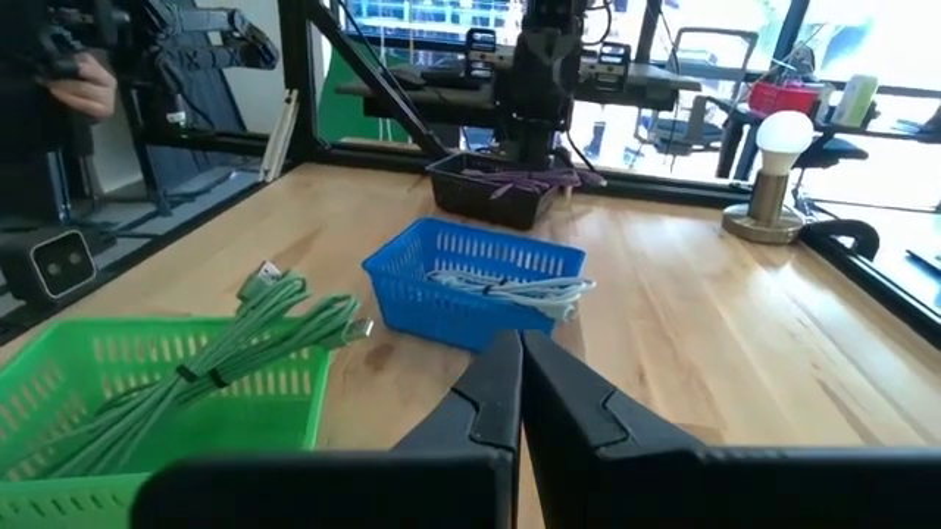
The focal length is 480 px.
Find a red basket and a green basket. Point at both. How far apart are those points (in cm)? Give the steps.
Red basket: at (772, 97), depth ≈ 216.4 cm
Green basket: at (90, 359), depth ≈ 26.9 cm
Offset across the image ≈ 177.1 cm
Depth offset = 216.4 - 26.9 = 189.5 cm
Distance = √(offset across the image² + depth offset²) = √(177.1² + 189.5²) = 259.4 cm
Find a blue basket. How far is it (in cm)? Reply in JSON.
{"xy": [452, 316], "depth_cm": 34.9}
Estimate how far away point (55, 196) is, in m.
2.481
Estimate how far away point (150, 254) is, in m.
0.454
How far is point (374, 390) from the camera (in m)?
0.320
